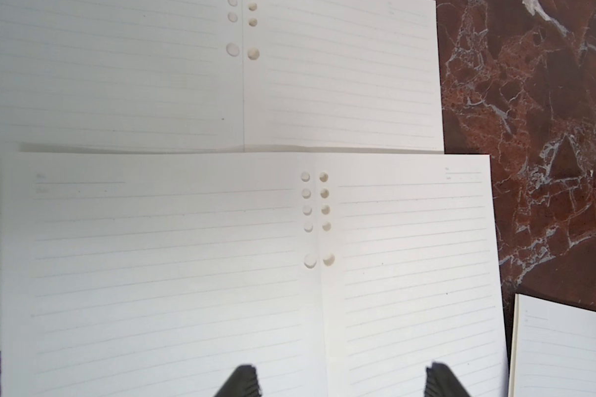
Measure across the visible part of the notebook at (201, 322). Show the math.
Real size ≈ 30.5 cm
Edge pixels: (2, 322), (502, 322)
Size in the image = 502 − 2 = 500 px
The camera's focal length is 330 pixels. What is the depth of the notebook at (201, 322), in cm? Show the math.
Depth = focal length × real size / size in the image = 330 × 30.5 / 500 = 20.1 cm
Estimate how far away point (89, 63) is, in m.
0.173
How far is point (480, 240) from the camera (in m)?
0.261
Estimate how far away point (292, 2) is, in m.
0.218
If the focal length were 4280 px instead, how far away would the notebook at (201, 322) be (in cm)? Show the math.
Depth = focal length × real size / size in the image = 4280 × 30.5 / 500 = 261.1 cm
